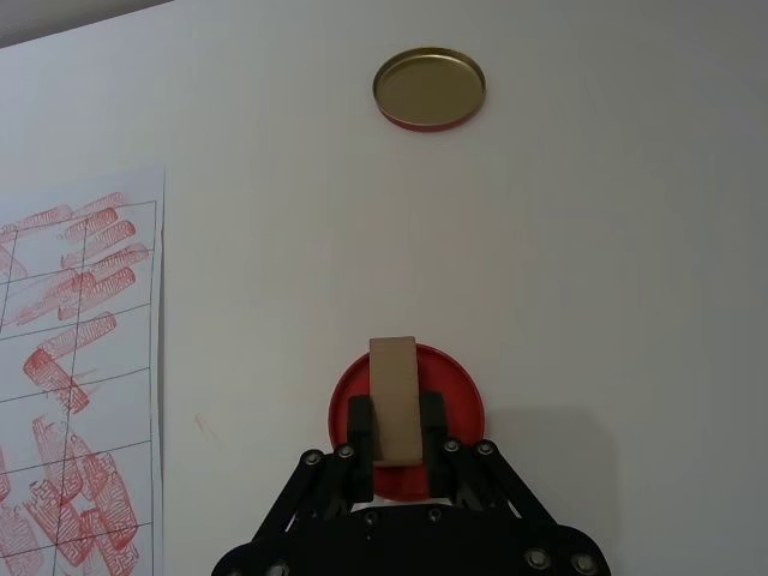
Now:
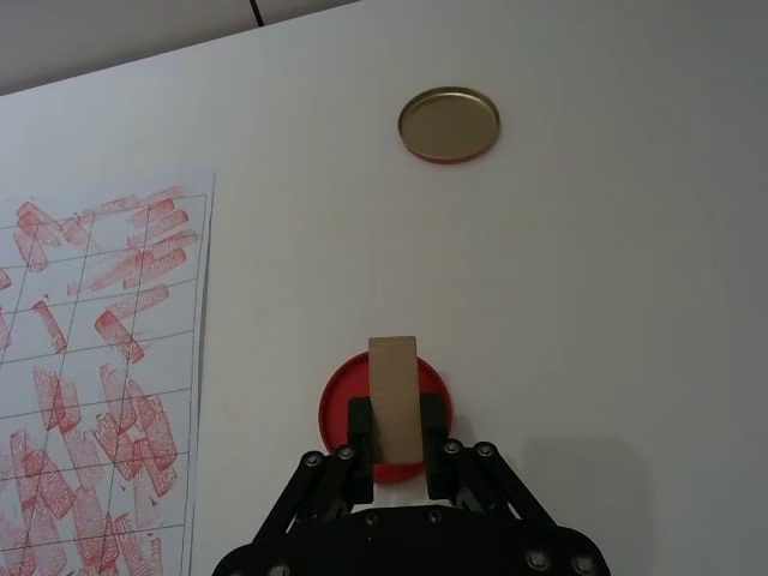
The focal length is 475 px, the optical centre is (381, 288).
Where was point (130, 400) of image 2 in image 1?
[73, 460]
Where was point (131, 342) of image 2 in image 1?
[71, 387]
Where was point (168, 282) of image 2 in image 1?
[115, 309]
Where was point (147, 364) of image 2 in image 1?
[93, 413]
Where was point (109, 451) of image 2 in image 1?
[49, 530]
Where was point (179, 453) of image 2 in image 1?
[140, 524]
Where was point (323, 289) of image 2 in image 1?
[304, 305]
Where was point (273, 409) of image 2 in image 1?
[254, 459]
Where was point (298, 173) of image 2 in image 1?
[262, 167]
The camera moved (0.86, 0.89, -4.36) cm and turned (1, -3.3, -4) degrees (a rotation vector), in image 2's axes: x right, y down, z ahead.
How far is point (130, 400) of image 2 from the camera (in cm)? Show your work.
In image 1: (73, 460)
Lens distortion: small
With the camera's turn undone = (73, 460) rotated by (-1, 3.3, 4) degrees = (98, 443)
Parallax in y = 443 − 400 = 43 px
Pixels from centre = 443 − 288 = 155 px
Depth = (focal length × move down − pixels from centre × move ahead) ÷ parallax = (475 × 0.89 − 155 × (-4.36)) ÷ 43 = (422.75 − (-675.8)) ÷ 43 = 1098.55 ÷ 43 = 25.5 cm
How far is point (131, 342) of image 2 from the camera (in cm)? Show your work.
In image 1: (71, 387)
Lens distortion: small
With the camera's turn undone = (71, 387) rotated by (-1, 3.3, 4) degrees = (102, 372)
Parallax in y = 372 − 342 = 30 px
Pixels from centre = 372 − 288 = 84 px
Depth = (focal length × move down − pixels from centre × move ahead) ÷ parallax = (475 × 0.89 − 84 × (-4.36)) ÷ 30 = (422.75 − (-366.24)) ÷ 30 = 788.99 ÷ 30 = 26.3 cm
